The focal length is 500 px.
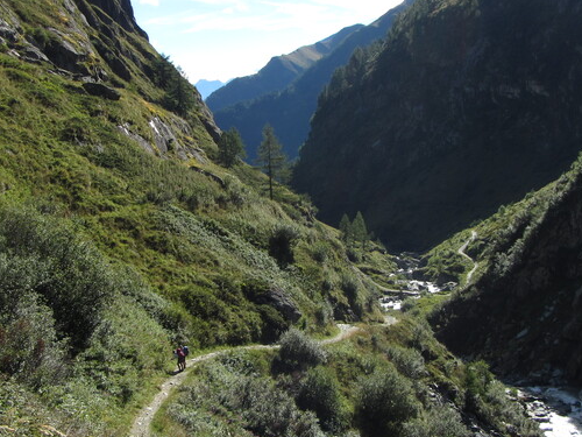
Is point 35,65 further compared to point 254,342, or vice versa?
point 35,65

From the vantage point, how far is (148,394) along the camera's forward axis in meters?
19.8

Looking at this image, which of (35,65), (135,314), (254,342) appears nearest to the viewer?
(135,314)

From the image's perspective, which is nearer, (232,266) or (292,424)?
(292,424)

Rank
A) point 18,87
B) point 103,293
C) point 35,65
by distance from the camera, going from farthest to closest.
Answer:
point 35,65, point 18,87, point 103,293

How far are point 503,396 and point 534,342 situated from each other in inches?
669

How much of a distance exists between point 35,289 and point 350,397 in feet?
56.4

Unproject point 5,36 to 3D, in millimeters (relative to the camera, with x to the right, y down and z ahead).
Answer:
(-33408, -21178, 56171)

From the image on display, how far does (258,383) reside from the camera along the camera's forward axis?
2401cm

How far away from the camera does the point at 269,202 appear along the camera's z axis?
225 ft

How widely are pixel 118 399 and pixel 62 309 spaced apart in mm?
4558

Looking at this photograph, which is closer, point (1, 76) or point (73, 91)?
point (1, 76)

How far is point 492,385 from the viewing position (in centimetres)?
3905

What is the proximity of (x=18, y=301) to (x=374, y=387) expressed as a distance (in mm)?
17742

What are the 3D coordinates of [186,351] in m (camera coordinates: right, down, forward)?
(-5.15, 6.47, 24.24)

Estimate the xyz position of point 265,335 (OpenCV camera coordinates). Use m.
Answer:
(-1.75, 7.68, 33.11)

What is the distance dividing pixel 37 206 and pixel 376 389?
22230mm

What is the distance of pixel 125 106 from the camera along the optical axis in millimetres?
60026

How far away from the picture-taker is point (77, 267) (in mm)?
21175

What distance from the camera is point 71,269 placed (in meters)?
20.8

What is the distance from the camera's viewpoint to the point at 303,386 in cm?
2568

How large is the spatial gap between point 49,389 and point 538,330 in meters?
50.6

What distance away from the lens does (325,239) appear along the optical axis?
7018 cm
